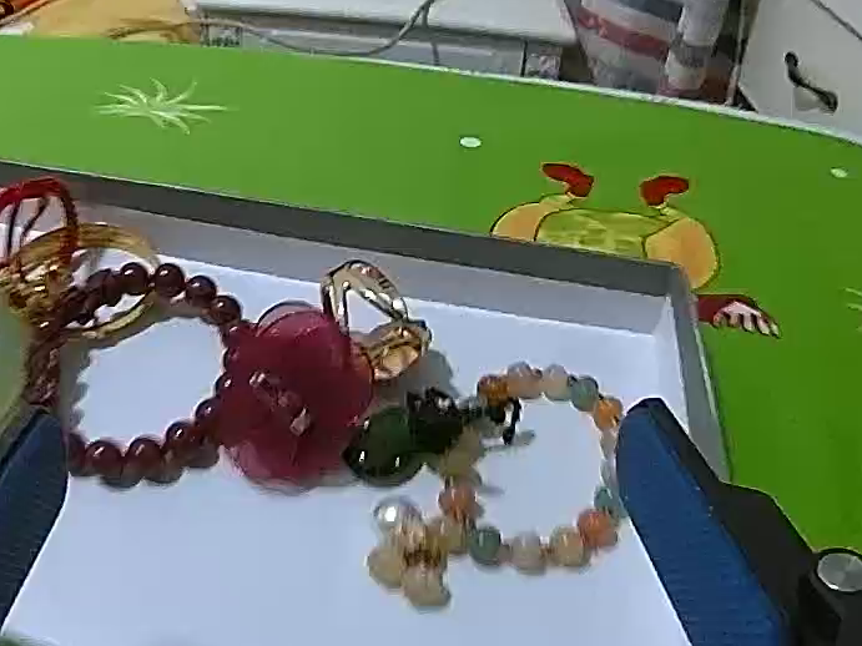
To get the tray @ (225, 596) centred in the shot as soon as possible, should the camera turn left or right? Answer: left
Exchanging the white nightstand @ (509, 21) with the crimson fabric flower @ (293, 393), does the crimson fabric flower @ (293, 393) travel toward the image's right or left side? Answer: right
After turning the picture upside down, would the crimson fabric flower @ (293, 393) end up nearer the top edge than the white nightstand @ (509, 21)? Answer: yes
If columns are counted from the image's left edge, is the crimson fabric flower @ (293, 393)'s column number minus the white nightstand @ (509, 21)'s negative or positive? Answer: negative
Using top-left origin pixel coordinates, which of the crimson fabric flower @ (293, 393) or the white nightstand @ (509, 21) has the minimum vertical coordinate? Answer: the white nightstand
